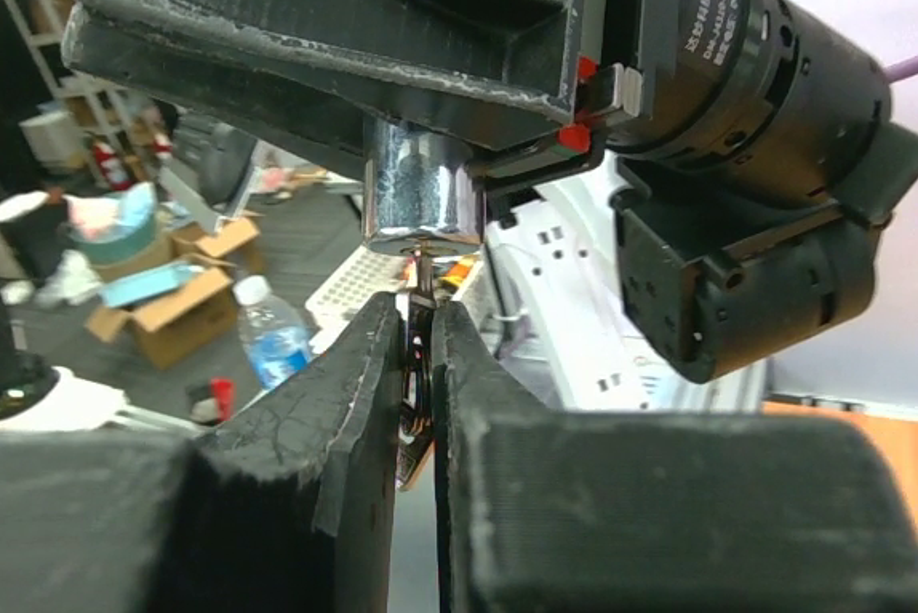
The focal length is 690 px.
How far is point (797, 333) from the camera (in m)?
0.234
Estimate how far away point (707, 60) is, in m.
0.161
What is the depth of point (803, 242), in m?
0.227
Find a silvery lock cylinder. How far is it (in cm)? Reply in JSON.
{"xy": [423, 197], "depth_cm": 12.7}
